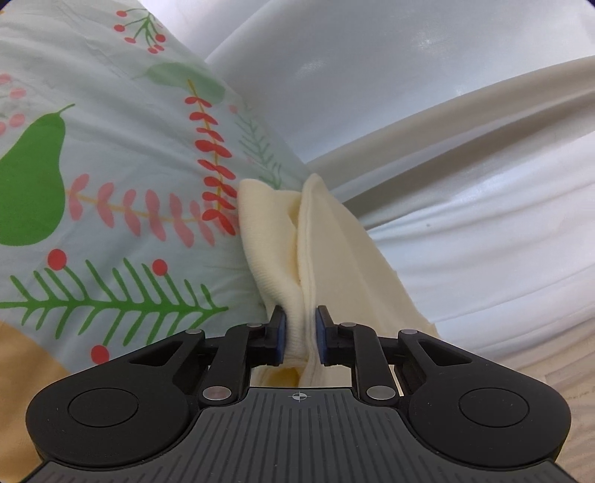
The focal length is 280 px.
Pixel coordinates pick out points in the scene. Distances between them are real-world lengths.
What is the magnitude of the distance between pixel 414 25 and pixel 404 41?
0.075ft

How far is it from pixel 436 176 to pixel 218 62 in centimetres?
30.5

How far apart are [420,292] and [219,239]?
46.9 cm

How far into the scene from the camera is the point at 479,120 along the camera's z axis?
25.0cm

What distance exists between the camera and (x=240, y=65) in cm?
25.1

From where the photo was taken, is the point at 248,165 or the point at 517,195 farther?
the point at 517,195

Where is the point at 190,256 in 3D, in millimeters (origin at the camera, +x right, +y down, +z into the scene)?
(-67, 6, 163)

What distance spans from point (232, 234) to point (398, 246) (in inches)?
12.69

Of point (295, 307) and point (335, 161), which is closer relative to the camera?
point (295, 307)

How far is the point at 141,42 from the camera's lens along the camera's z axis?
167 millimetres

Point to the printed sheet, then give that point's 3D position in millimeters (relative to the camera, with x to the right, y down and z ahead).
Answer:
(111, 148), at (-116, -60, 136)

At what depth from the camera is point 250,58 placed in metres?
0.245

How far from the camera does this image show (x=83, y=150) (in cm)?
12.0

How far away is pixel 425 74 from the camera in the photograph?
8.86 inches

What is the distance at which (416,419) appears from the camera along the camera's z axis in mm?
49

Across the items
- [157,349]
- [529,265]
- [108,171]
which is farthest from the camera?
[529,265]

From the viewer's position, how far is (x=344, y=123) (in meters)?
0.291

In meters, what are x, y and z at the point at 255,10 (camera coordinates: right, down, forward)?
(-0.043, -0.238, 0.203)
